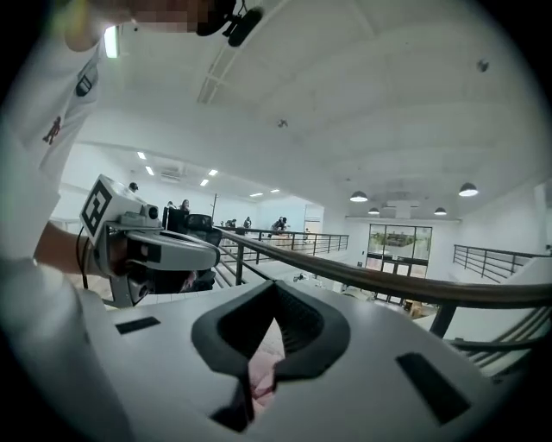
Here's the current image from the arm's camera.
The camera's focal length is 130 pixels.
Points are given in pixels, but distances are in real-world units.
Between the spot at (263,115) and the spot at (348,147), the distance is 2.45m.
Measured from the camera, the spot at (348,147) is 3.15m away.
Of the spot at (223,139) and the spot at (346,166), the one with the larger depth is the spot at (346,166).
